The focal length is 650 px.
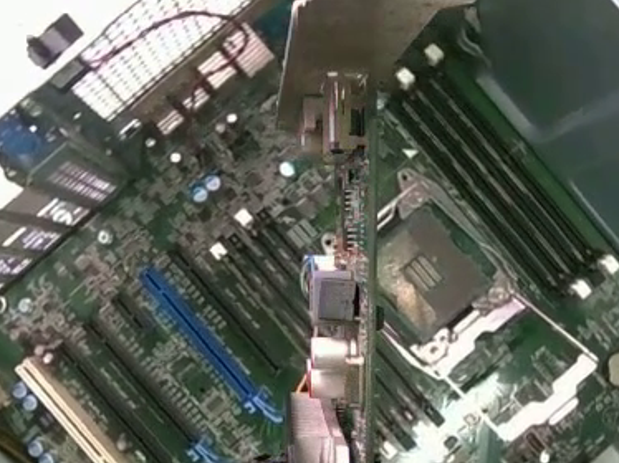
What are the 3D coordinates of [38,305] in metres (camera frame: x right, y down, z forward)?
(-0.151, 0.041, 0.355)

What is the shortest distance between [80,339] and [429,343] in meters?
0.193

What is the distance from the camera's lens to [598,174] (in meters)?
0.332

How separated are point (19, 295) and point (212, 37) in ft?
0.576

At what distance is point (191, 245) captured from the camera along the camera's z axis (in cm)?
35.9

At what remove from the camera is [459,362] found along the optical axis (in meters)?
0.359

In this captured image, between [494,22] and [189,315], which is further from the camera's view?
[189,315]

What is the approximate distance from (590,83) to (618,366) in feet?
0.544

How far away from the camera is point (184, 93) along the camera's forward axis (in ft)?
1.142

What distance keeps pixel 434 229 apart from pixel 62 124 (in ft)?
0.657

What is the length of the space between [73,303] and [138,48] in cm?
15.1

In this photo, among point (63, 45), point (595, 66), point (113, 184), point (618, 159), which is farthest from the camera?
point (113, 184)

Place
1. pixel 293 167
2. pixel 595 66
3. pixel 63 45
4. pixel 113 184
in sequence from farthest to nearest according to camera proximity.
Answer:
pixel 293 167 → pixel 113 184 → pixel 595 66 → pixel 63 45

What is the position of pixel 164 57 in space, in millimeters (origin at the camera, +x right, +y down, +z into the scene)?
(-68, -81, 309)

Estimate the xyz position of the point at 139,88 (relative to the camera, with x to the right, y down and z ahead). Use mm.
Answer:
(-82, -69, 318)

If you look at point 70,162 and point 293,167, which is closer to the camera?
point 70,162

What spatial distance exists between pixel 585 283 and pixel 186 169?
223 millimetres

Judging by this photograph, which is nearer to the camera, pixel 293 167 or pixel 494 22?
pixel 494 22

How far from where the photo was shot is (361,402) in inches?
4.93

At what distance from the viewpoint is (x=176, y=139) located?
360 mm

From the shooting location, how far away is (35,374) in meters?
0.338

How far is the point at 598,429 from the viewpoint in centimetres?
36.0

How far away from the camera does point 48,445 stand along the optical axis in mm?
346
